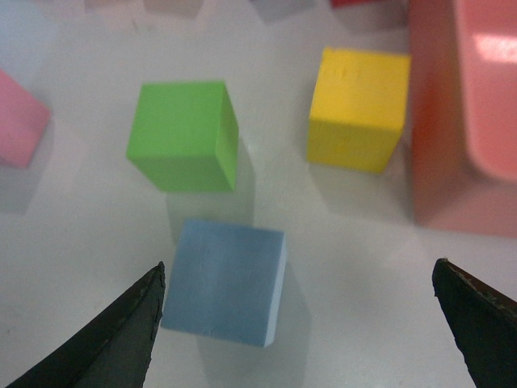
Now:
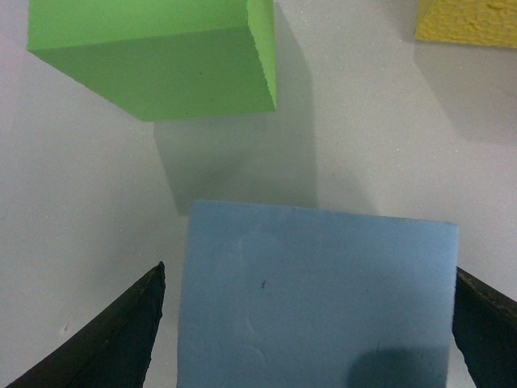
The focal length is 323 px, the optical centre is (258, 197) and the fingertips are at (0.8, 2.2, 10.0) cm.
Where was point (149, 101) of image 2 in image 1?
[168, 181]
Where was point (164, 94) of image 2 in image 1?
[176, 178]
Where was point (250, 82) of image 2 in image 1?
[218, 177]
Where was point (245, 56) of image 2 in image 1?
[214, 166]
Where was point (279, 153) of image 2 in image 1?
[233, 214]
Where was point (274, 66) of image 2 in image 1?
[234, 170]
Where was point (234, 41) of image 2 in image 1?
[209, 160]
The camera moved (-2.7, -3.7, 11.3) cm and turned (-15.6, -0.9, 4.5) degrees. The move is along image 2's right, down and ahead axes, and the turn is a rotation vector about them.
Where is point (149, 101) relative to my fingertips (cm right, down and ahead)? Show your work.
Match in image 1: (168, 181)
Lens distortion: small, but the shift is too small to rely on once the turn is undone
Depth by eye ≈ 12.5 cm
Right of the camera = (x − centre x) × depth / focal length = (149 − 258) × 12.5 / 323 = -4.2 cm
Down from the camera = (y − centre y) × depth / focal length = (101 − 197) × 12.5 / 323 = -3.7 cm
Offset = (right, down, depth) − fingertips = (-4.2, -3.7, 12.5) − (0.8, 2.2, 10.0) = (-5.0, -5.9, 2.5) cm
Would the fingertips close on that exact spot? no
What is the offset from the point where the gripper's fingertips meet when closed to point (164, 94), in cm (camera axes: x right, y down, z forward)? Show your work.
Match in image 1: (176, 178)
Lens distortion: small
With the camera's turn undone = (176, 178) rotated by (15.6, 0.9, -4.5) degrees = (172, 93)
Parallax in x = 172 − 164 = 8 px, too small to triangulate
Depth by eye ≈ 11.9 cm
Right of the camera = (x − centre x) × depth / focal length = (164 − 258) × 11.9 / 323 = -3.5 cm
Down from the camera = (y − centre y) × depth / focal length = (94 − 197) × 11.9 / 323 = -3.8 cm
Offset = (right, down, depth) − fingertips = (-3.5, -3.8, 11.9) − (0.8, 2.2, 10.0) = (-4.3, -6.0, 1.9) cm
Would the fingertips close on that exact spot? no
